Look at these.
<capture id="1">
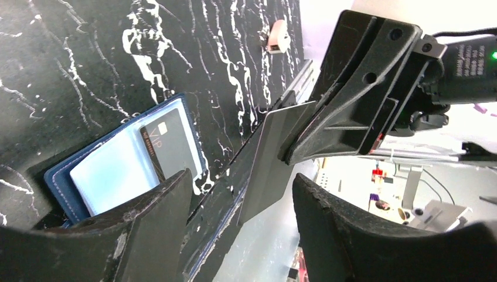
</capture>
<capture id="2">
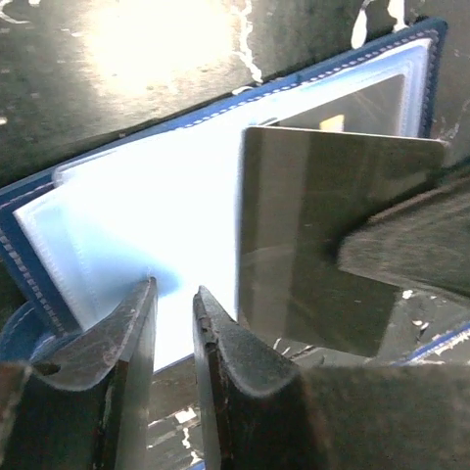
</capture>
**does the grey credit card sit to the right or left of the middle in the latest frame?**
right

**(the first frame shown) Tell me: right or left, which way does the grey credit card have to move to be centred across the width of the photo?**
right

